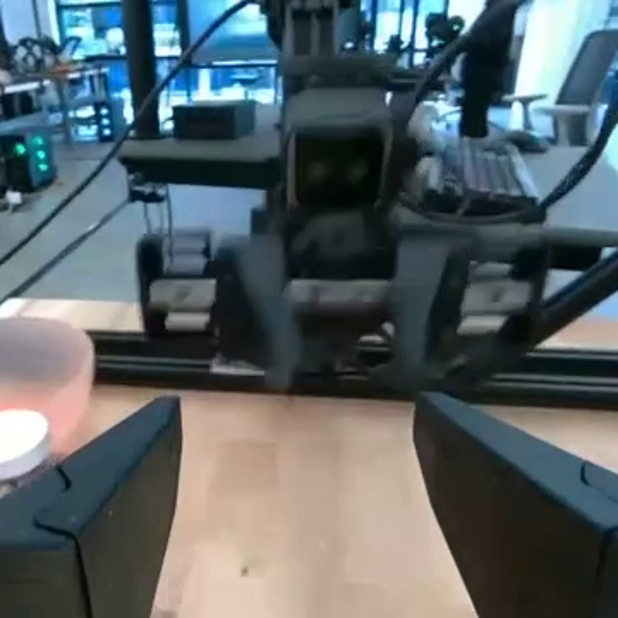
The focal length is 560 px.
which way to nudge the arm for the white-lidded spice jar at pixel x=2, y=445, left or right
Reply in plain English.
To bring the tool in line with the white-lidded spice jar at pixel x=2, y=445, nudge it left.
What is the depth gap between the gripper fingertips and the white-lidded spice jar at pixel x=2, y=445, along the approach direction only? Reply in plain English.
Ignoring sideways offset, the white-lidded spice jar at pixel x=2, y=445 is ahead of the fingertips along the approach axis by 0.148 m.
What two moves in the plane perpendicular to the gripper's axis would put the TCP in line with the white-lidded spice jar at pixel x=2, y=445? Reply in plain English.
The alignment correction needed for the white-lidded spice jar at pixel x=2, y=445 in the end effector's frame is 0.133 m to the left and 0.105 m down.
